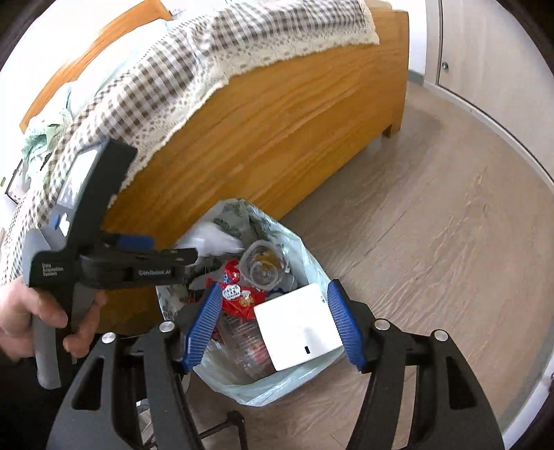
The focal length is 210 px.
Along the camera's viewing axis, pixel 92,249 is 97 millimetres out.
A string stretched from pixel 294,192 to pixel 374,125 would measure 294 millimetres.
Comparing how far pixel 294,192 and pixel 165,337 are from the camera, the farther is pixel 294,192.
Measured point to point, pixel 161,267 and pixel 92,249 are 55 millimetres apart.
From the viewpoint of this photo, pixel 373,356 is 60 millimetres away.
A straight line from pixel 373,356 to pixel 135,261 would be 144 millimetres long.
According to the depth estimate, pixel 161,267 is 141 millimetres from the camera.
